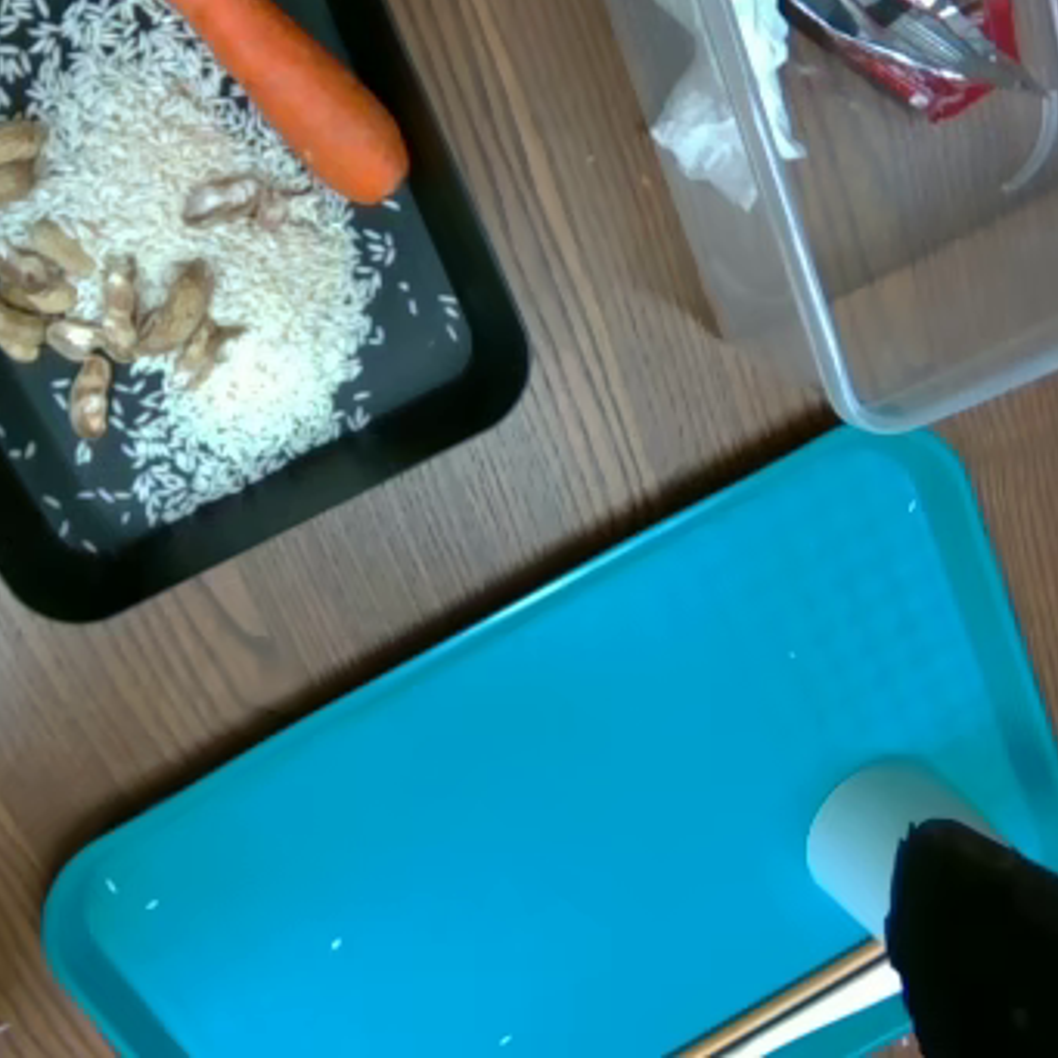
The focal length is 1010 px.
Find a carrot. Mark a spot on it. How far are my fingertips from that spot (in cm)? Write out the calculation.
Where the fingertips would meet: pixel (406, 859), depth ≈ 9.5 cm
Carrot: pixel (321, 107), depth ≈ 30.9 cm
Ahead = object depth - fingertip depth = 30.9 - 9.5 = 21.4 cm
Right of the fingertips ≈ -2.8 cm
Down from the fingertips ≈ -15.5 cm
Straight-line distance = √(ahead² + right² + down²) = √(21.4² + (-2.8)² + (-15.5)²) = 26.6 cm
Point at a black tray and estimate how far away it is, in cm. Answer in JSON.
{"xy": [79, 556], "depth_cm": 35.9}
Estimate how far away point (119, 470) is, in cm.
35.4
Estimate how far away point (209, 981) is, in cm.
42.2
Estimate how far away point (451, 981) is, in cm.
44.4
